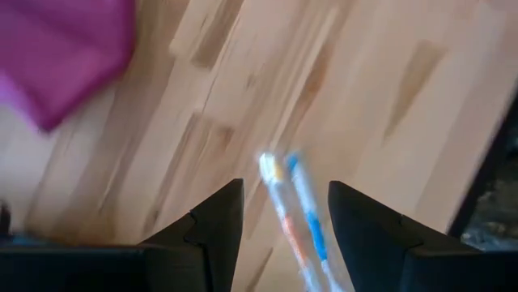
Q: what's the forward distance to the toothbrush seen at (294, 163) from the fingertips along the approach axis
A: ~15.3 cm
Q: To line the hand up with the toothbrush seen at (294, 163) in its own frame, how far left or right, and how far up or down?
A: right: 2.4 cm, down: 5.2 cm
